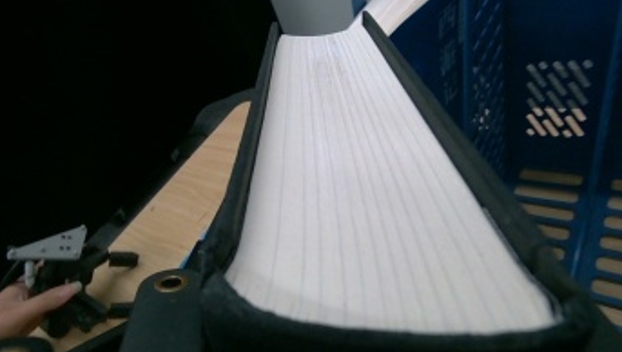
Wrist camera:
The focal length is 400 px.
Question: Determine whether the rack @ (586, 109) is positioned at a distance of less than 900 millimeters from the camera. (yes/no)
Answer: Yes.

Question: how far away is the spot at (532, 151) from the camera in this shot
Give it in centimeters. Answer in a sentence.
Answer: The spot at (532, 151) is at a depth of 42.6 centimeters.

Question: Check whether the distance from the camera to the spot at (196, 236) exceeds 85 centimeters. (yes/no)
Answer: No.

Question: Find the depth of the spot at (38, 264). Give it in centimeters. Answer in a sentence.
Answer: Measured from the camera, the spot at (38, 264) is 46.1 centimeters away.

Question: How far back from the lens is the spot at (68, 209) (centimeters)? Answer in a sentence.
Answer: The spot at (68, 209) sits 148.7 centimeters from the camera.

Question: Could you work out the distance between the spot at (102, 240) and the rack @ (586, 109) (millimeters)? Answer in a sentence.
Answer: The Euclidean distance from the spot at (102, 240) to the rack @ (586, 109) measures 1766 millimeters.

